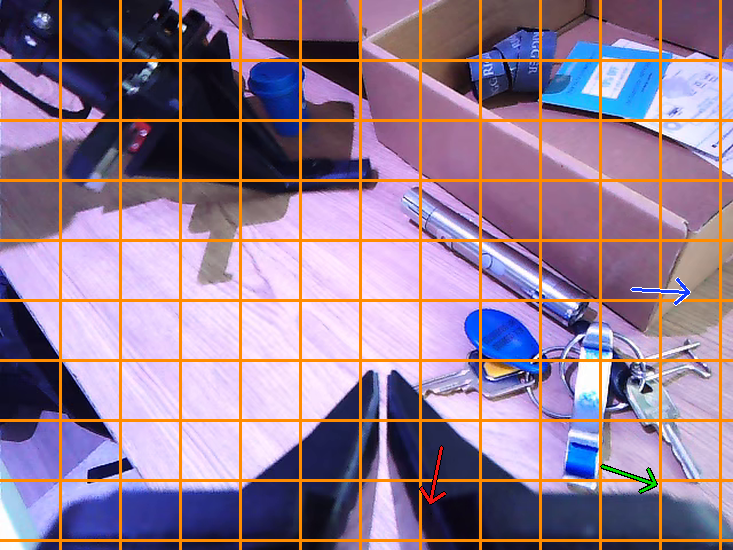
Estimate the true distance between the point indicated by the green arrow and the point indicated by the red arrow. The actual distance between the point indicated by the green arrow and the point indicated by the red arrow is close to 15.9 cm.
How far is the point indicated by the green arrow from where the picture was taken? The estimated depth of the point indicated by the green arrow from the camera is 19.6 cm.
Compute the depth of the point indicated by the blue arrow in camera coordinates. From the viewpoint of this photo, the point indicated by the blue arrow is 24.1 cm away.
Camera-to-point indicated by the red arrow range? From where the picture was taken, the point indicated by the red arrow is about 7.8 cm away.
